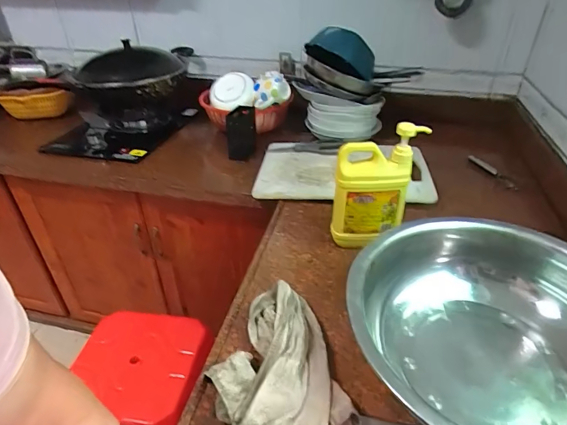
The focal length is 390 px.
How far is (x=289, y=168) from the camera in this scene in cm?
93.2

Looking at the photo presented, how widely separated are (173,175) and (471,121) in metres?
0.926

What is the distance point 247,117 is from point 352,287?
647 mm

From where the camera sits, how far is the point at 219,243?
40.93 inches

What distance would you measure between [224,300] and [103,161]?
52.8 cm

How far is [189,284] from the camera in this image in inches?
46.55

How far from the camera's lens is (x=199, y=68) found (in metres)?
1.225

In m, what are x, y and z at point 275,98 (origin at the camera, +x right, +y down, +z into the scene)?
(-0.021, -0.301, 1.020)

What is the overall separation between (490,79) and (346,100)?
47.3 centimetres

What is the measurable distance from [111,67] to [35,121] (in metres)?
0.307

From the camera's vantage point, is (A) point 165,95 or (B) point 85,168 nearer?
(B) point 85,168

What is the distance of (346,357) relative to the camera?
21.21 inches

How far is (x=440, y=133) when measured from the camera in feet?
4.121

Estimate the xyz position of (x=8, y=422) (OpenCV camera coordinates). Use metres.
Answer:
(-0.194, 0.148, 0.273)

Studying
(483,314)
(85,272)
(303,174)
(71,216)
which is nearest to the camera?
(483,314)

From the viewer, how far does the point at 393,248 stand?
59.7 cm

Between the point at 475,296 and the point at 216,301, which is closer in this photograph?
the point at 475,296

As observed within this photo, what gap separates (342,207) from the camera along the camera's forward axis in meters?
0.681

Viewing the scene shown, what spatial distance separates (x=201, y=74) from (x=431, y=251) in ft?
3.034

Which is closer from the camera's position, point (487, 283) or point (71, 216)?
point (487, 283)

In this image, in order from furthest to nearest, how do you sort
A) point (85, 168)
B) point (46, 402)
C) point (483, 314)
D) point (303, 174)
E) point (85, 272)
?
1. point (85, 272)
2. point (85, 168)
3. point (303, 174)
4. point (483, 314)
5. point (46, 402)

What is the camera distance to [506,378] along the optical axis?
20.34 inches

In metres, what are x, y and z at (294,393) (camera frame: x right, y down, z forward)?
(0.013, 0.215, 0.460)
